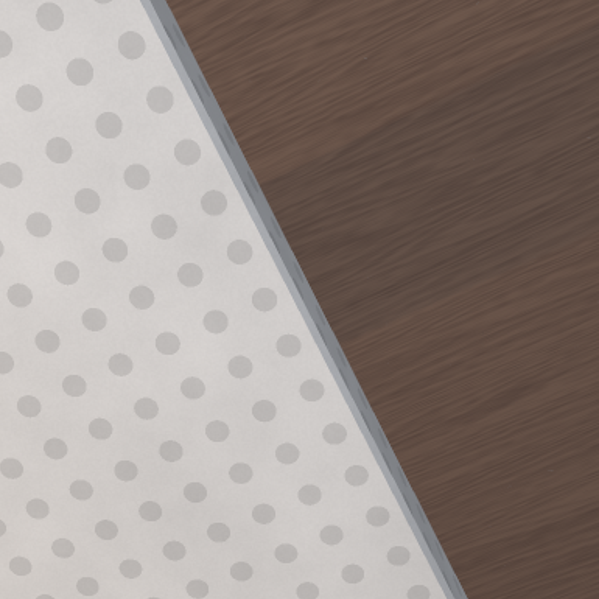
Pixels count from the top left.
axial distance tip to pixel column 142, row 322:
0.12 m
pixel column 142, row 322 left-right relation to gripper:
left
